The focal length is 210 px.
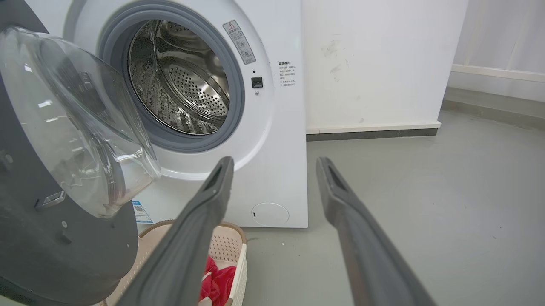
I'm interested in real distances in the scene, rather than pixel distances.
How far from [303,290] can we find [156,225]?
432 millimetres

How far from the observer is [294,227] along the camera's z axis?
2.172 feet

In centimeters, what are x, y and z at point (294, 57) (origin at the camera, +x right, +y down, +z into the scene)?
(4.4, -17.7, 39.3)

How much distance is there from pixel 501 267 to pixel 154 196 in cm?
98.5

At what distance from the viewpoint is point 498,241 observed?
1.849ft

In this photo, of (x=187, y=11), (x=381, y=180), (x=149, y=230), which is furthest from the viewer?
(x=381, y=180)

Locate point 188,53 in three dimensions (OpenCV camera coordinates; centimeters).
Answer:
(-30.9, -37.1, 79.2)

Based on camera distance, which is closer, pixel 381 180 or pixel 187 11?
pixel 187 11

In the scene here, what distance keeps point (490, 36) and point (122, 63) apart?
1823 mm

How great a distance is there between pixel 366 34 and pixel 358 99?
279mm

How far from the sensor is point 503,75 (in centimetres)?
116.4

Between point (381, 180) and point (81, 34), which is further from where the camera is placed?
point (381, 180)

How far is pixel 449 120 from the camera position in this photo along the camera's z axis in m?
1.156

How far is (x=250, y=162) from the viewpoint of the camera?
0.537 meters

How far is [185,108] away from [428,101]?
1114 mm

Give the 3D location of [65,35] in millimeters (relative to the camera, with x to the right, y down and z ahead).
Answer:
(-433, -246, 424)

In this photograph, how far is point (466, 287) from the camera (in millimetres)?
484

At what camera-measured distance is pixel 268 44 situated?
386mm

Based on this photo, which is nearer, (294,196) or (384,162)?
(294,196)

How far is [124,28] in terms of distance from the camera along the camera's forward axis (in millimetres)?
423

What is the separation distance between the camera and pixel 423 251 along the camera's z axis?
1.895ft

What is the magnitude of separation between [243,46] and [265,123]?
16.7 centimetres

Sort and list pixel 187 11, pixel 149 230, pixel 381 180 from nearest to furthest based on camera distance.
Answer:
pixel 187 11, pixel 149 230, pixel 381 180
